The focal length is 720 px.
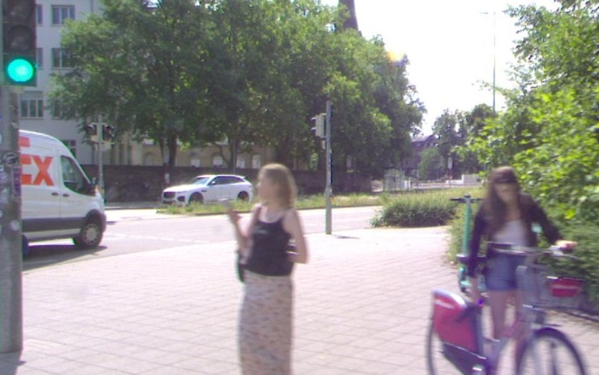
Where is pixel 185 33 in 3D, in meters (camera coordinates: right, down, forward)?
(-7.32, -9.91, 50.78)

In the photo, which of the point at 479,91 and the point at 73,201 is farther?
the point at 73,201

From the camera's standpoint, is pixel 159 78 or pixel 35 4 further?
pixel 159 78

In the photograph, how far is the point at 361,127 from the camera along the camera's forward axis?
224 ft

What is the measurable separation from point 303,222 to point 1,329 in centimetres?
374

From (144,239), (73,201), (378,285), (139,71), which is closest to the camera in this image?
(378,285)

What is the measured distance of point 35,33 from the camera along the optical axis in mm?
7053

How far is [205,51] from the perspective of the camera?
175 feet

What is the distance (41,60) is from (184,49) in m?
42.2

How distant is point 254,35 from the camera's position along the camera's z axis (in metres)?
55.5

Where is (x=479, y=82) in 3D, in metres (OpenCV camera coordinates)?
(2.94, -1.66, 11.55)

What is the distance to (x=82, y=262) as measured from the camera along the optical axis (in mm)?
14735

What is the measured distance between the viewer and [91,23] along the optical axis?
51.7 metres

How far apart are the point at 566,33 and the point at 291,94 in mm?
42628

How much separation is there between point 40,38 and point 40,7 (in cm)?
26

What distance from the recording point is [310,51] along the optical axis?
55160 mm

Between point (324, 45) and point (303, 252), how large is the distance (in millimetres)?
53221

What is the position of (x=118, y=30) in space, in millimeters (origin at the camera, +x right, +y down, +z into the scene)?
(-11280, -9710, 49757)

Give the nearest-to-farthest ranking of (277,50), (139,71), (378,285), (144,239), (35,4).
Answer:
1. (35,4)
2. (378,285)
3. (144,239)
4. (139,71)
5. (277,50)

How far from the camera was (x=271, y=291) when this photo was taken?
485 centimetres

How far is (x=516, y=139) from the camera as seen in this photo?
40.9ft

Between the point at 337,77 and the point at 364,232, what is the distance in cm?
3998

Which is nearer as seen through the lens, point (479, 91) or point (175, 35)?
point (479, 91)
